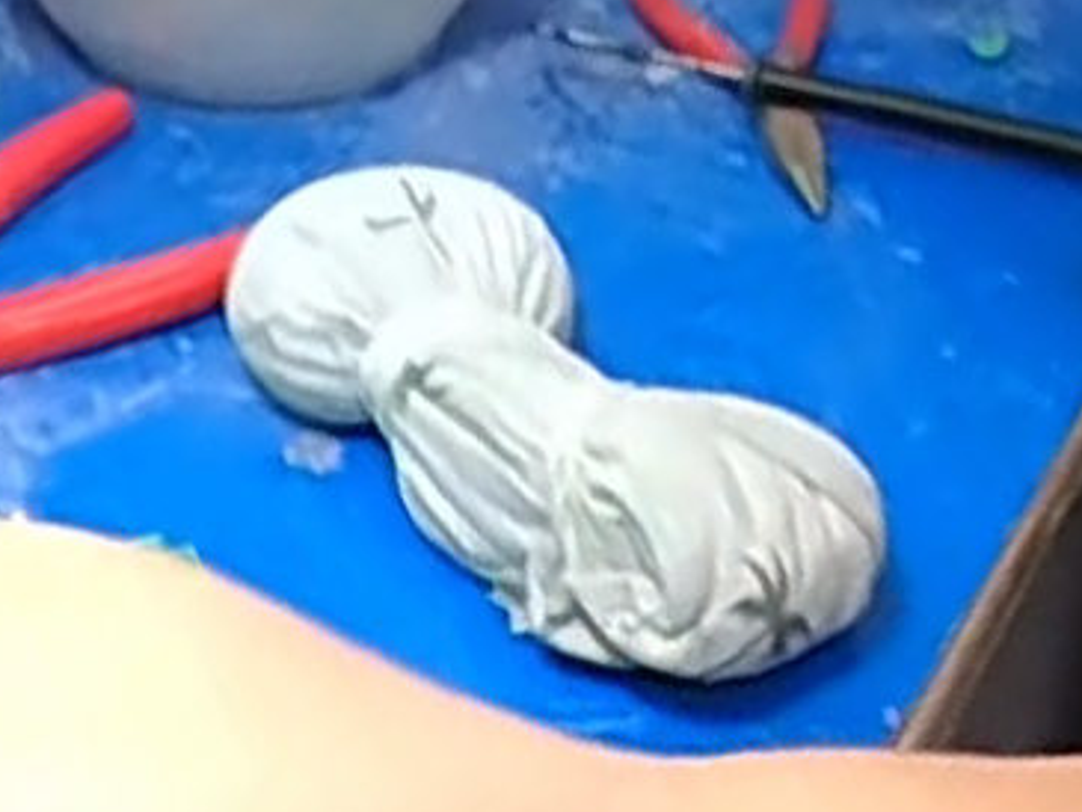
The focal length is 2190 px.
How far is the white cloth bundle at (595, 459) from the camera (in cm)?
38.8
